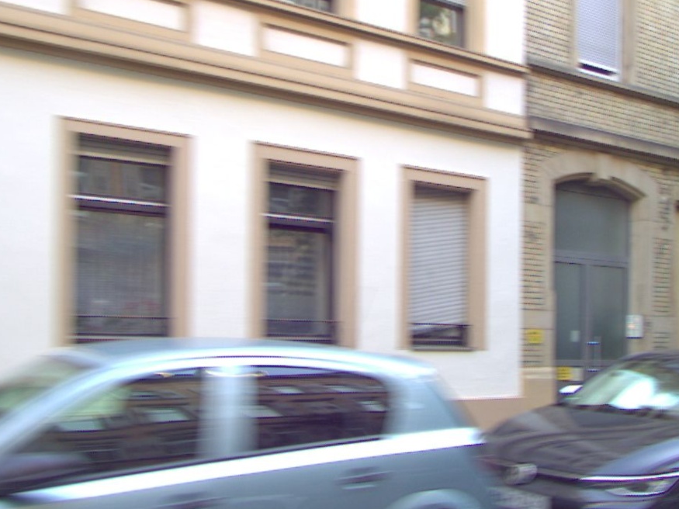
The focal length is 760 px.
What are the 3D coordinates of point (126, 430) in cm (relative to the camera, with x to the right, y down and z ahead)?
(-118, 93, 410)

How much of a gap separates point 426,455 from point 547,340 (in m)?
7.92

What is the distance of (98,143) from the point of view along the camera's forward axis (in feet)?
26.2

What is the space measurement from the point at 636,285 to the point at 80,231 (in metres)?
8.62

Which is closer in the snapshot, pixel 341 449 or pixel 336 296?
pixel 341 449

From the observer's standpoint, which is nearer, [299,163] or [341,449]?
[341,449]

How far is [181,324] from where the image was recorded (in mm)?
8106

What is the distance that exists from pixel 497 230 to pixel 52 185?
599 centimetres

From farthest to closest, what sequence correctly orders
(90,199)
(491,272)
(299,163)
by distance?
(491,272) → (299,163) → (90,199)

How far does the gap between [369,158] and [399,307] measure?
5.99 feet

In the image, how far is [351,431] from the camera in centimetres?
362

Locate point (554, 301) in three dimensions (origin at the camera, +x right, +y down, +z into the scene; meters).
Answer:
(3.22, 0.69, 11.60)

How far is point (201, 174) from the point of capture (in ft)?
27.5

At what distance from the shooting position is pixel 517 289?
35.7 feet

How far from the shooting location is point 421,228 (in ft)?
33.6

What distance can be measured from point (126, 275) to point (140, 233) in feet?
1.69

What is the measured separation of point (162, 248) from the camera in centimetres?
827

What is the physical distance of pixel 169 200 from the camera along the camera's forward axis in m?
8.22

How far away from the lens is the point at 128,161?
8119 mm

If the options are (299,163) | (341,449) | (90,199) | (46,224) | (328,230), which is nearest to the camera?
(341,449)

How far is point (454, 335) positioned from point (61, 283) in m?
5.30

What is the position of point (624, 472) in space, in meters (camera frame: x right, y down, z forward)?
(1.74, 1.28, 4.64)
